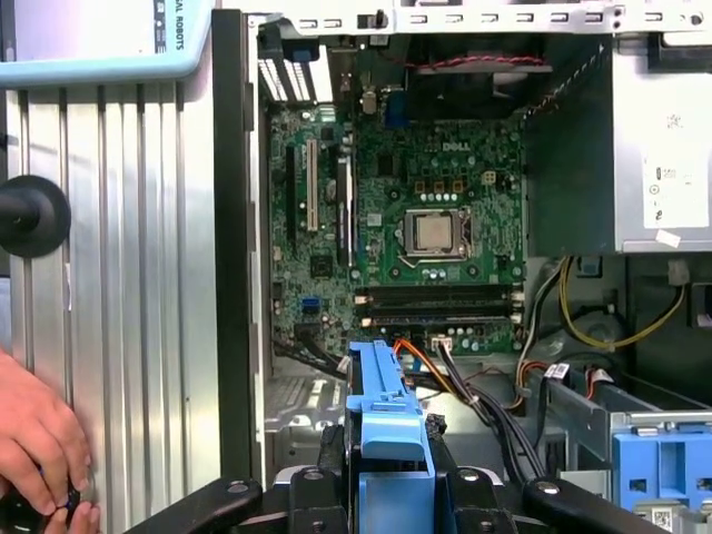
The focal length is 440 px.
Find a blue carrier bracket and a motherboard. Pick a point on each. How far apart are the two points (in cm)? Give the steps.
Blue carrier bracket: pixel (396, 475), depth ≈ 12.4 cm
Motherboard: pixel (396, 223), depth ≈ 42.6 cm
Offset in the image plane ≈ 10.9 cm
Depth offset = 42.6 − 12.4 = 30.2 cm
Straight-line distance = √(offset in the image plane² + depth offset²) = √(10.9² + 30.2²) = 32.1 cm
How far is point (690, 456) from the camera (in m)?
0.275
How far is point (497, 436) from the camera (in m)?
0.363
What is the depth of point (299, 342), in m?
0.418
